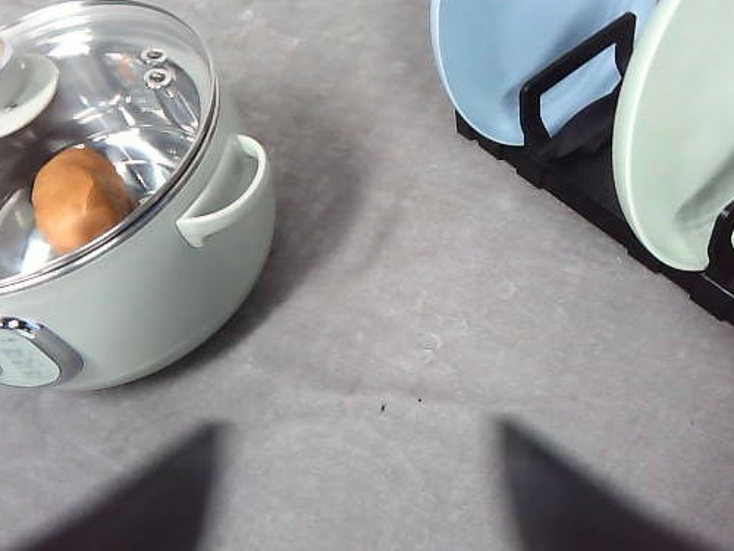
<question>So how much further back is the point at 427,297 than the point at 608,443, then?
1: 76 millimeters
2: 45 millimeters</question>
<answer>1</answer>
<question>Distance of the point at 159,359 from the lens?
1: 827 millimeters
2: 427 millimeters
3: 220 millimeters
4: 114 millimeters</question>
<answer>2</answer>
<question>Estimate the distance between the camera and the point at 626,0.
1: 496 millimeters
2: 293 millimeters</question>
<answer>1</answer>
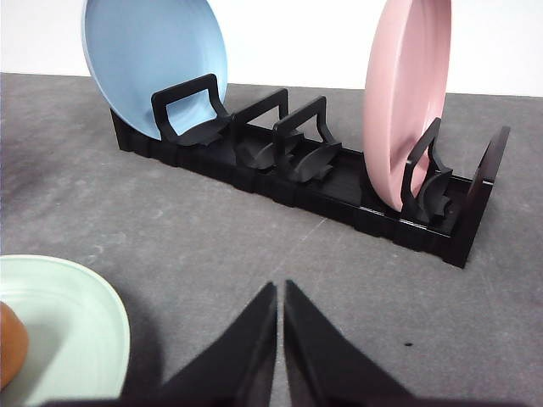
<question>So how much further back is the point at 458,143 than the point at 424,203, then?
1: 162 millimeters
2: 112 millimeters</question>
<answer>1</answer>
<question>Distance of the point at 37,292 from the lens?
1: 971 millimeters
2: 507 millimeters
3: 265 millimeters</question>
<answer>3</answer>
<question>Estimate the distance between the camera and the point at 324,253.
1: 634 millimeters
2: 319 millimeters</question>
<answer>2</answer>
